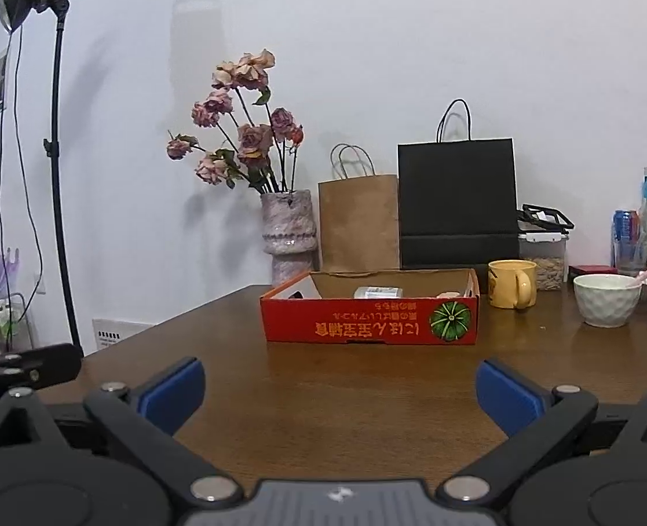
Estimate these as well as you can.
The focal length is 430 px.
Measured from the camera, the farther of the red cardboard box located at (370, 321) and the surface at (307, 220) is the surface at (307, 220).
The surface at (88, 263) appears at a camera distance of 146.8 cm.
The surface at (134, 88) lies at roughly 127.2 cm from the camera.
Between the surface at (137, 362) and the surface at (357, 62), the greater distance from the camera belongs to the surface at (357, 62).
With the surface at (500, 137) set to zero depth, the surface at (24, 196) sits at 67.8 cm.
